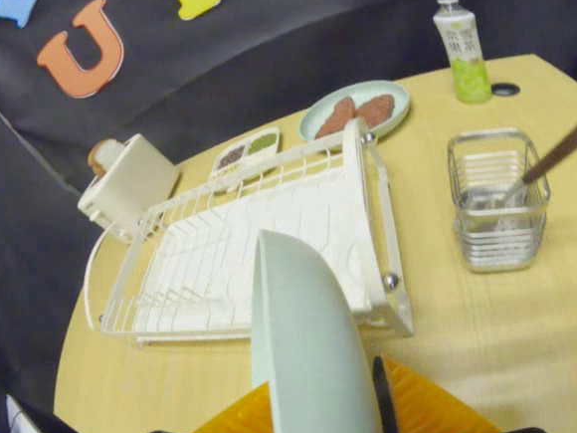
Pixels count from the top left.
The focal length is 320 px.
Question: How far is the spoon at (558, 154) from me, looking through this camera (inches)?
Answer: 5.9 in

Question: distance camera the spot at (243, 252)
Give it in inches.
Answer: 16.2 in

Question: How far off is the spot at (470, 73) from whoever took this picture (inches)?
Answer: 14.8 in

Question: Work out how far the spot at (304, 363) is from the camera's viewpoint. Give it in inches.
Answer: 3.3 in

Question: which is nearer, the pale green plate at (314, 387) or the spot at (272, 2)
Answer: the pale green plate at (314, 387)

Question: what depth is the spot at (384, 254) at
Give it in inches.
Answer: 11.6 in

Question: the depth at the spot at (325, 420) (inches)?
Answer: 2.7 in

Question: Is distance camera to the spot at (217, 342) smaller than 20 in?
Answer: yes

